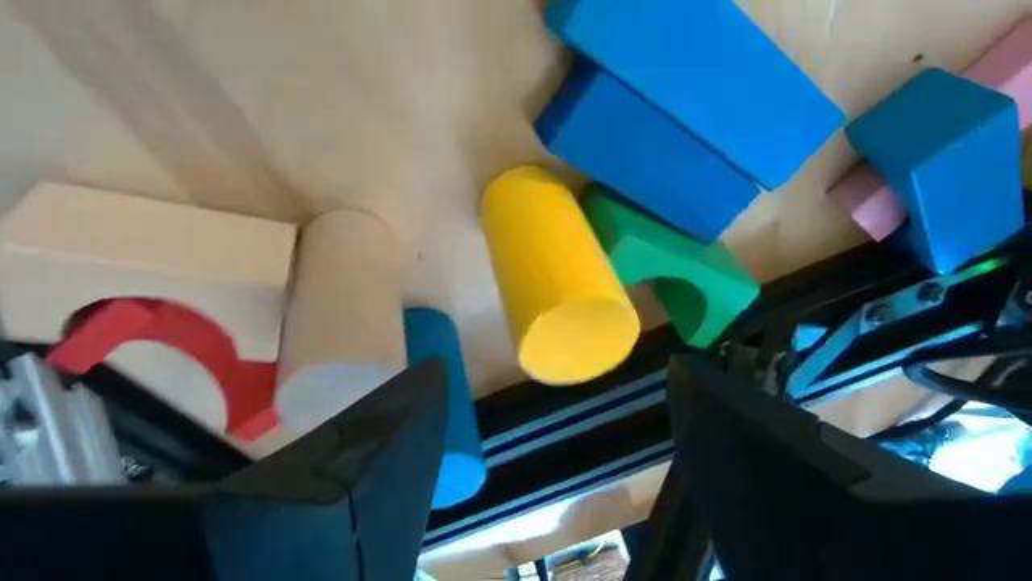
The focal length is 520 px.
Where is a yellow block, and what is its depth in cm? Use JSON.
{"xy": [571, 315], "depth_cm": 12.5}
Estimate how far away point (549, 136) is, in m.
0.142
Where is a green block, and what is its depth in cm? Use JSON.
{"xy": [707, 289], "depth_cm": 17.1}
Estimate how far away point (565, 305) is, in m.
0.122
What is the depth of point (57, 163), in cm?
13.0
